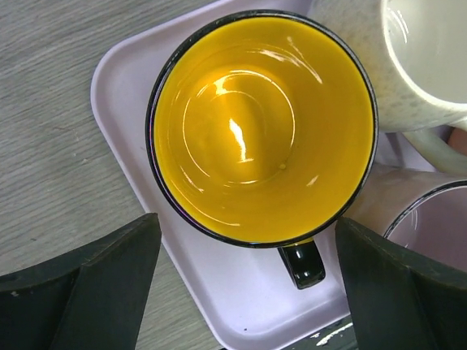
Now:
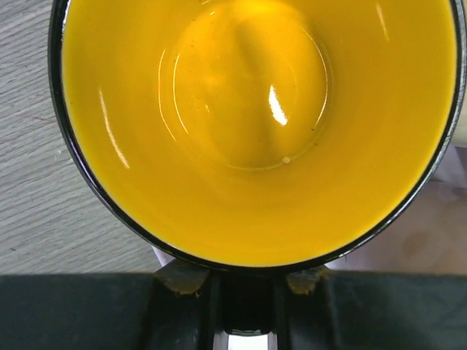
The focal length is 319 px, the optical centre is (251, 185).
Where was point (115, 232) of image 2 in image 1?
[121, 220]
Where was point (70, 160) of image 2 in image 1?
[83, 161]
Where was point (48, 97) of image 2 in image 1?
[66, 112]
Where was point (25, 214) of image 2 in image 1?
[45, 208]
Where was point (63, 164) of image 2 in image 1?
[78, 164]
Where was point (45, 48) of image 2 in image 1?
[63, 72]
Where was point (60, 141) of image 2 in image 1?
[75, 146]
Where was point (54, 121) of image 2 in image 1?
[70, 130]
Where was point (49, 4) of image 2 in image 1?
[67, 39]
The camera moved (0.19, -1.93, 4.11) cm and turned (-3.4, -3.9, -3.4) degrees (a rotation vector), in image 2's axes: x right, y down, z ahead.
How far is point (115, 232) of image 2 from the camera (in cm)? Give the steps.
Match in image 1: (121, 220)
Lens distortion: small
Without the rotation = (121, 220) rotated by (3.4, 3.9, 3.4) degrees = (145, 193)
Shift in y = 193 - 232 = -39 px
Pixels from centre = 193 - 185 = 8 px
Depth = (focal length * move down - pixels from centre * move ahead) / shift = (319 * (-1.93) - 8 * 4.11) / (-39) = (-615.67 - 32.88) / (-39) = -648.55 / (-39) = 16.6 cm
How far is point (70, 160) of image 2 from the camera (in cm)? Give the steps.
Match in image 1: (83, 161)
Lens distortion: small
Without the rotation = (83, 161) rotated by (3.4, 3.9, 3.4) degrees = (111, 134)
Shift in x = 111 - 70 = 41 px
Pixels from centre = 111 - 251 = -140 px
Depth = (focal length * move right - pixels from centre * move ahead) / shift = (319 * 0.19 - (-140) * 4.11) / 41 = (60.61 - (-575.4)) / 41 = 636.01 / 41 = 15.5 cm
